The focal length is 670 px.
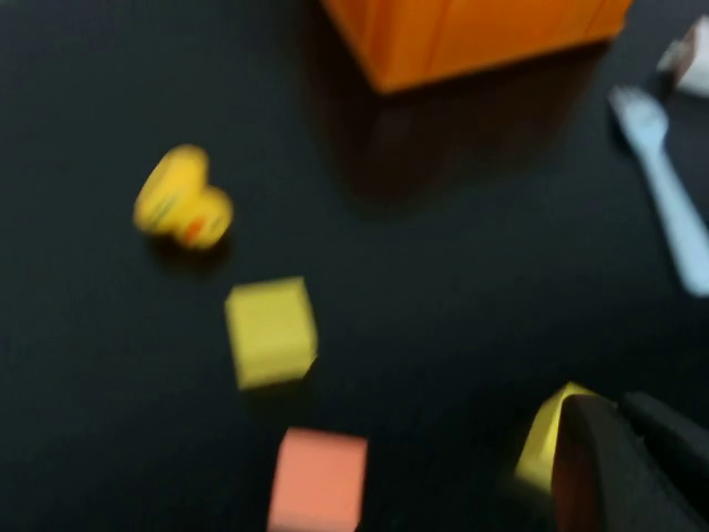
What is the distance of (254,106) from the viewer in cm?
43.1

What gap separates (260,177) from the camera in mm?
404

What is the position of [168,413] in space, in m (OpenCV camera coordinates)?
(-0.088, 0.068, 0.327)

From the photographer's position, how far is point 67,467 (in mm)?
310

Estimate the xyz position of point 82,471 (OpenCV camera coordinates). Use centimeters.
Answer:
(-12.3, 9.0, 31.0)

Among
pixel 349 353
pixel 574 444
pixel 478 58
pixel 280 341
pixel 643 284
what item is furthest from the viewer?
pixel 478 58

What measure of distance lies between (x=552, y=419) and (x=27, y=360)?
256 mm

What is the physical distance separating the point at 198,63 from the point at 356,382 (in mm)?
242

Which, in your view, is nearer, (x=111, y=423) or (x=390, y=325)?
(x=111, y=423)

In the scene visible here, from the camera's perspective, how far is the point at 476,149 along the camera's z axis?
1.432ft

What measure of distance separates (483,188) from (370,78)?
0.366 ft

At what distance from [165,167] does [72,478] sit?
0.159 m

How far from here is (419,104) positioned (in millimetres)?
450

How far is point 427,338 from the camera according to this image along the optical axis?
364mm

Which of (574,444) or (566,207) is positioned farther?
(566,207)

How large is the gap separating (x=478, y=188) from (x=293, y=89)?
0.138 meters

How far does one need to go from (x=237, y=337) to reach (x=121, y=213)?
0.120 m

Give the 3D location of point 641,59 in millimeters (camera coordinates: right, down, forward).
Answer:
(216, -160, 500)

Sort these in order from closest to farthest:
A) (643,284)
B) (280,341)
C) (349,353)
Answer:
(280,341)
(349,353)
(643,284)

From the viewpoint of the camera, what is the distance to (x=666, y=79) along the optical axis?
49.1 centimetres

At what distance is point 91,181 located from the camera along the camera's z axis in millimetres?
388

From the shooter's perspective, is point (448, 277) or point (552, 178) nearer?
point (448, 277)

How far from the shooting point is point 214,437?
0.324 m
